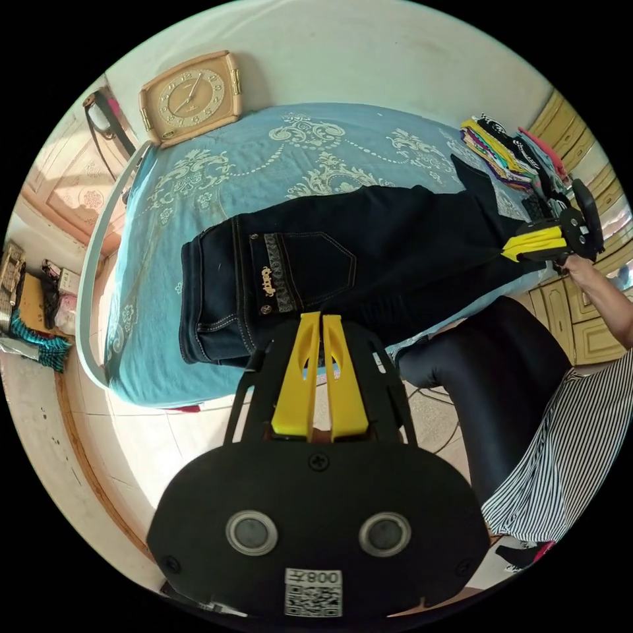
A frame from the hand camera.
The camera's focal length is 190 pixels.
Guess how far point x=298, y=258 is from the lens.
A) 177 cm
B) 20 cm
C) 86 cm
D) 42 cm
D)
Guess how far point x=422, y=401 is from the lens.
A) 111 cm
B) 230 cm
A)
Guess how far point x=397, y=265 is from the lens.
A) 25 cm
B) 79 cm
C) 139 cm
D) 45 cm
D)
Guess how far point x=221, y=421 is from the lens.
A) 63 cm
B) 107 cm
C) 180 cm
B)
Guess how far point x=411, y=285 is from the lens.
A) 11 cm
B) 5 cm
C) 22 cm
D) 44 cm
D)
Guess how far point x=197, y=339 is from the lens.
A) 50 cm
B) 22 cm
C) 33 cm
C)
Can you measure point x=397, y=265 to point x=422, y=401?
A) 109 cm
B) 16 cm
C) 58 cm
D) 31 cm
A)
need distance point x=197, y=339 to point x=471, y=340
A) 133 cm
B) 74 cm
B)
